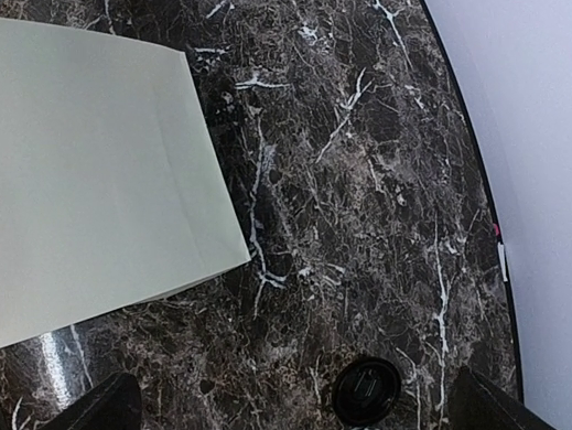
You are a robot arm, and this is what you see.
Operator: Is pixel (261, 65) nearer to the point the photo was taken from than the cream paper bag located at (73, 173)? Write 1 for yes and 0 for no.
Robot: 0
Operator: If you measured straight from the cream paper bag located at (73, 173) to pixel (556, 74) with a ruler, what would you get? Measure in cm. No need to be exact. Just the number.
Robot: 57
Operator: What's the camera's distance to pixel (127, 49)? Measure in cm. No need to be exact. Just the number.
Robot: 28
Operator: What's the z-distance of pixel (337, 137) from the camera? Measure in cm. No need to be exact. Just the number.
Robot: 47
